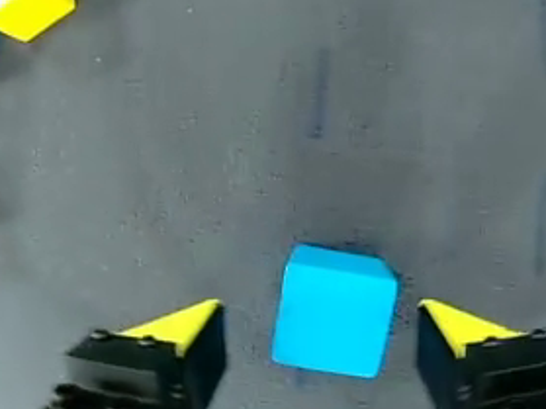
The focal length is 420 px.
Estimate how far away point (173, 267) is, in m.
0.131
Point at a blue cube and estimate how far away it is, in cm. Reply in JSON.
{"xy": [337, 298], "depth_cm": 10.0}
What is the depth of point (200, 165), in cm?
13.3
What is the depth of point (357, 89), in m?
0.134
